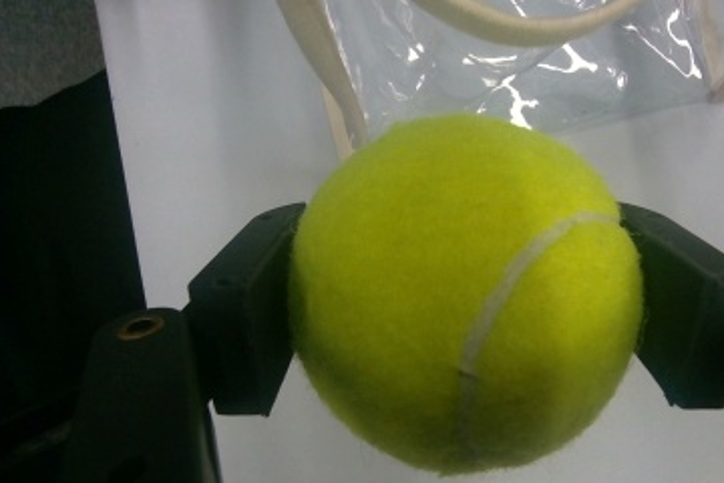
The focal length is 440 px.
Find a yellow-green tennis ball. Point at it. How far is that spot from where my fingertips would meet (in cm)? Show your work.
Where the fingertips would meet: at (458, 266), depth ≈ 11.2 cm
Yellow-green tennis ball: at (463, 300), depth ≈ 6.3 cm
Forward = object depth - fingertip depth = 6.3 - 11.2 = -4.9 cm
Right of the fingertips ≈ -0.3 cm
Down from the fingertips ≈ 0.2 cm
Total distance = sqrt(forward^2 + right^2 + down^2) = sqrt((-4.9)^2 + (-0.3)^2 + 0.2^2) = 4.9 cm
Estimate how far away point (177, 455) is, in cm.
4.8
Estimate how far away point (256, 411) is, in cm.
7.4
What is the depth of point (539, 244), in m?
0.066
